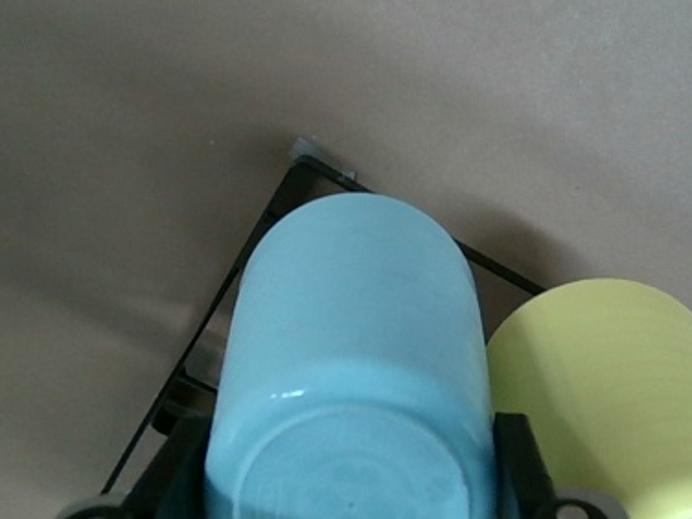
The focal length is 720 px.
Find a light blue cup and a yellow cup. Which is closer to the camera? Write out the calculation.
Light blue cup: pixel (350, 464), depth ≈ 13.1 cm
Yellow cup: pixel (641, 416), depth ≈ 16.8 cm
Depths: 13.1 < 16.8
Closer to the camera: light blue cup
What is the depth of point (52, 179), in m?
0.280
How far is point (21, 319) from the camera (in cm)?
29.2
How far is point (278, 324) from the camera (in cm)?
15.0
